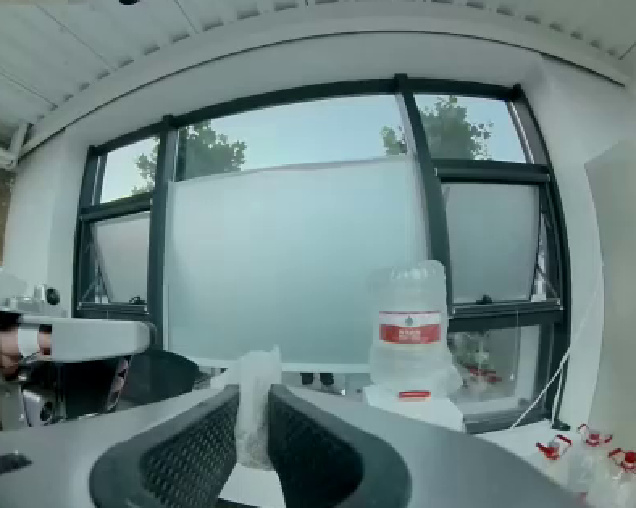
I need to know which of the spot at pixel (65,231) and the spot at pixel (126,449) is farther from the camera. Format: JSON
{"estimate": "spot at pixel (65,231)"}
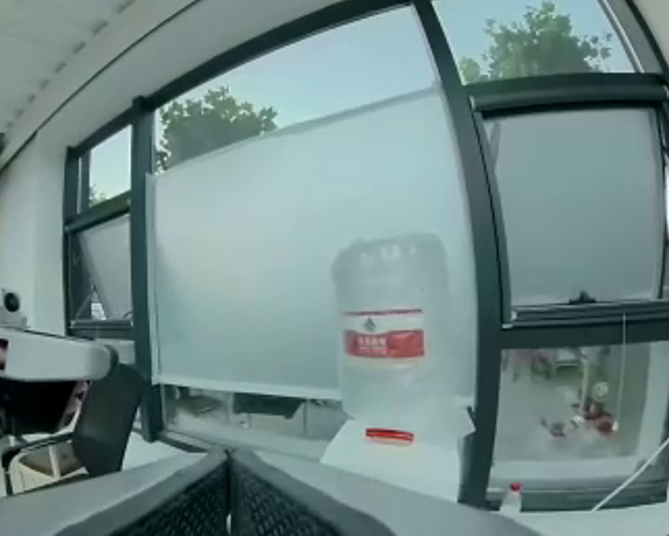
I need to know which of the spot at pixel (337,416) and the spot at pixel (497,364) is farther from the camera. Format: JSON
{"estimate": "spot at pixel (337,416)"}
